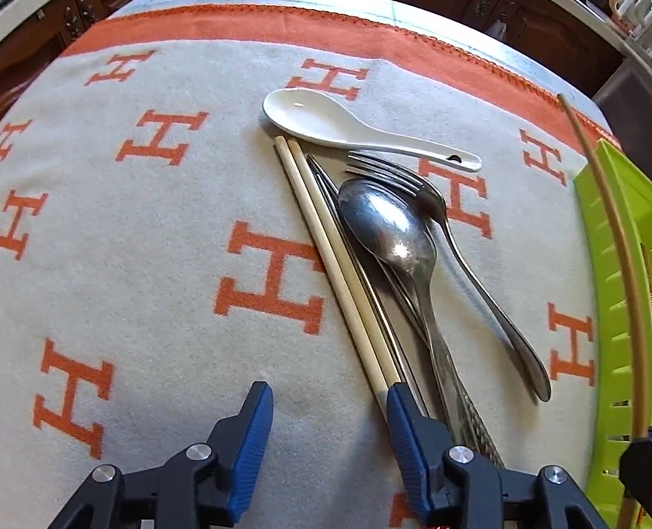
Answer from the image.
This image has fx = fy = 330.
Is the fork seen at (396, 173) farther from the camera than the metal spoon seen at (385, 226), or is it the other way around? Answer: the fork
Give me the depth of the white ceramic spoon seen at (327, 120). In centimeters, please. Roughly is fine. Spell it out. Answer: seventeen centimetres
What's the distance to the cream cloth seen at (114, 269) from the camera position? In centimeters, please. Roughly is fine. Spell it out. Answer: thirteen centimetres
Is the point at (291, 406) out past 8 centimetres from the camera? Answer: yes
